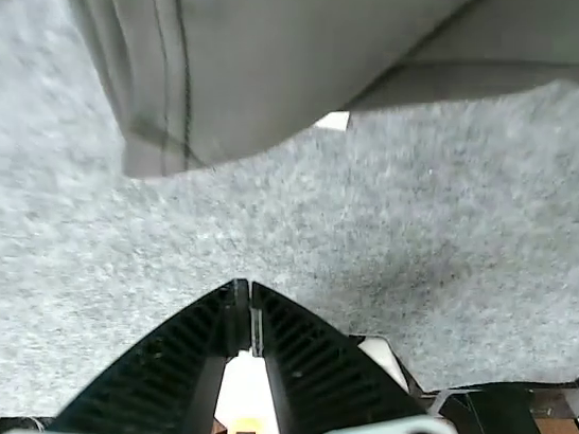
**Question:** Find the depth of the spot at pixel column 450, row 22.
**Answer:** Around 14.2 centimetres.

**Question:** Find the distance between the spot at pixel column 529, row 407 and the camera.
**Answer:** Around 30.6 centimetres.

**Question:** Which of the spot at pixel column 379, row 323 and the spot at pixel column 295, row 37 is the camera farther from?
**Answer:** The spot at pixel column 379, row 323.

**Question:** Estimate depth: the spot at pixel column 362, row 380.
**Answer:** Around 9.2 centimetres.

